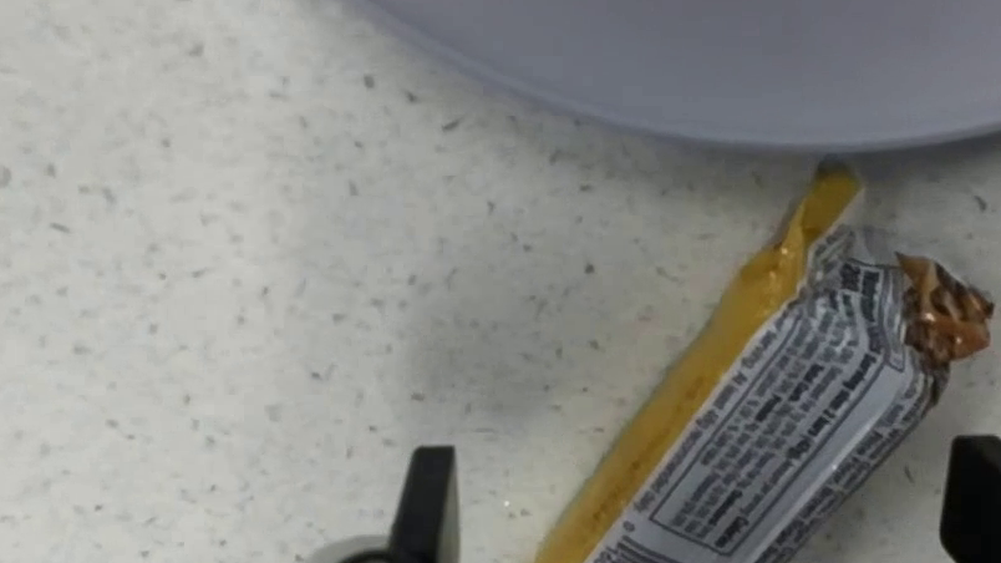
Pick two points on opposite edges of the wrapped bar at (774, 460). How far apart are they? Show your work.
Real size ≈ 4.1 cm
Edge pixels: (665, 375), (835, 507)
Apparent size = √((835 - 665)² + (507 - 375)²) = 215 px
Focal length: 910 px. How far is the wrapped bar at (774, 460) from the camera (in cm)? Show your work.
Distance from the camera = focal length × real size / apparent size = 910 × 4.1 / 215 = 17.4 cm
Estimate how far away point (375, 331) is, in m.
0.18
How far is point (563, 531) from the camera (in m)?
0.20
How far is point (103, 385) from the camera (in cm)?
18.4
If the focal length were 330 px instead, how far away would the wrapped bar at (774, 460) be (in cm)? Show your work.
Distance from the camera = focal length × real size / apparent size = 330 × 4.1 / 215 = 6.3 cm
